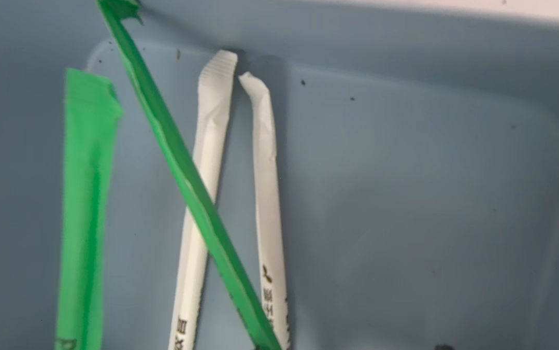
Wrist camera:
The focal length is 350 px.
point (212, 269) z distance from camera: 5.2 inches.
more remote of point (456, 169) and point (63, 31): Point (63, 31).
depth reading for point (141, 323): 6.0 inches.
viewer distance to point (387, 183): 3.9 inches.
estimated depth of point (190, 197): 3.8 inches.
